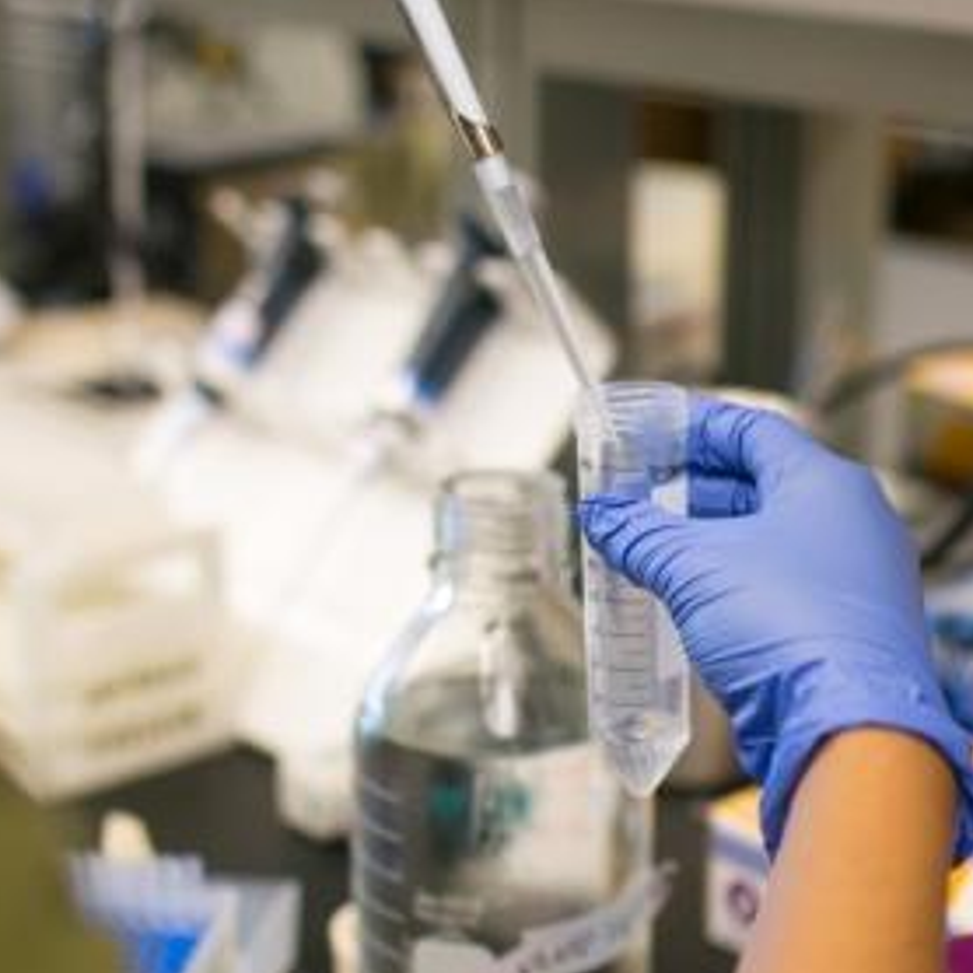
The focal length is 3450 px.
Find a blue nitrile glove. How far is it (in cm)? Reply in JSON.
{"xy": [789, 600], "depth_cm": 88.1}
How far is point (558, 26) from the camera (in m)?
1.563
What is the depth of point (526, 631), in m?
1.098
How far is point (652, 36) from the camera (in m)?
1.517
